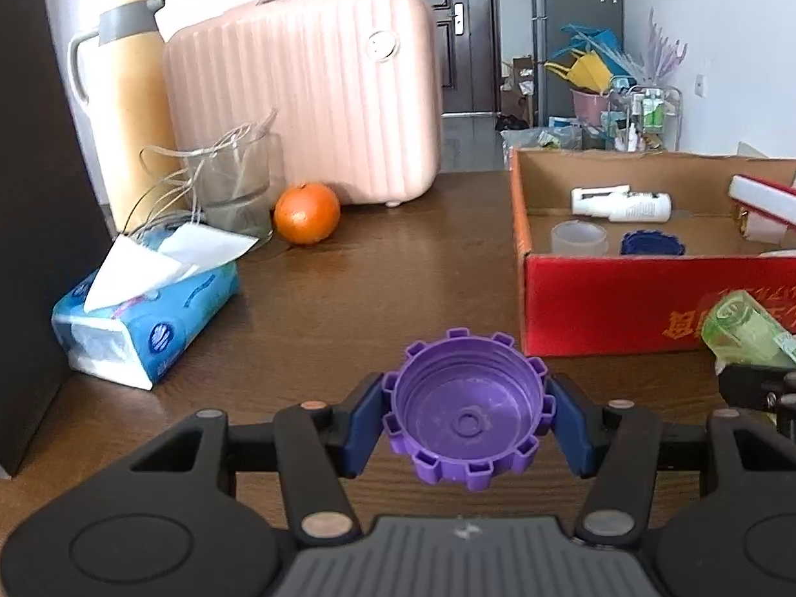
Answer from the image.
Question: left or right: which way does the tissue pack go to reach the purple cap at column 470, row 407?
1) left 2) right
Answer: 2)

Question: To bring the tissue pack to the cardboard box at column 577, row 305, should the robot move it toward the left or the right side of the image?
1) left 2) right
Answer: 2)

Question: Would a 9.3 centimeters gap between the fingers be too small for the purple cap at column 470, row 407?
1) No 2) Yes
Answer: 1)

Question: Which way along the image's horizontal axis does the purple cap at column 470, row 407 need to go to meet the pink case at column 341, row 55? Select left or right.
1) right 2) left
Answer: 2)

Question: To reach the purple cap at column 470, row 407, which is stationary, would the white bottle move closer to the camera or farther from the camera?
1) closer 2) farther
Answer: 1)

